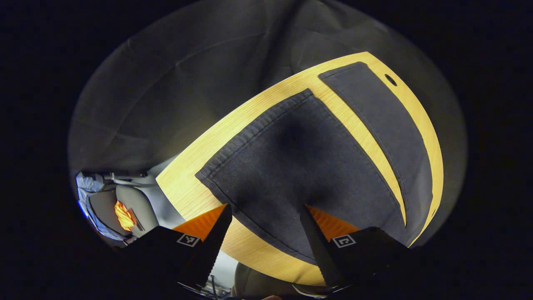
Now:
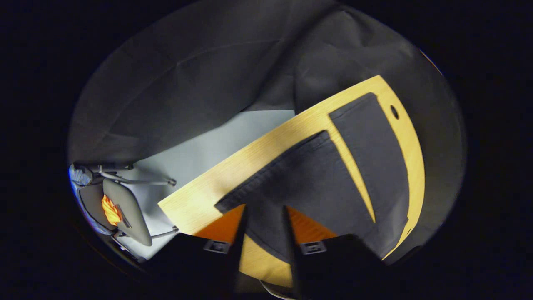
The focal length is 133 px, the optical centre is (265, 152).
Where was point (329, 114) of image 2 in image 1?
[318, 75]
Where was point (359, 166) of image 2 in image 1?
[364, 121]
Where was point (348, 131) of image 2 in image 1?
[342, 89]
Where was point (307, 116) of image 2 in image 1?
[297, 78]
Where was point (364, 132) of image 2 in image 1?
[361, 91]
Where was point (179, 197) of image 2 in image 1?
[176, 167]
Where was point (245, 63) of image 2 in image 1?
[239, 57]
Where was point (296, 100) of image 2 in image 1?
hidden
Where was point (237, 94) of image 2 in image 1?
[238, 89]
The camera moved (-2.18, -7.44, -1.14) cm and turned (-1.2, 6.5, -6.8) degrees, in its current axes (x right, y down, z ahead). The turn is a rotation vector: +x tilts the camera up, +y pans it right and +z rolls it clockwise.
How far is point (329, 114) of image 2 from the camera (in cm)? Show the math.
In image 1: (318, 75)
Lens distortion: too large to triangulate
Depth ≈ 21.1 cm
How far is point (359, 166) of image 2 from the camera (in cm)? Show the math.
In image 1: (364, 121)
Lens distortion: too large to triangulate
Depth ≈ 20.7 cm
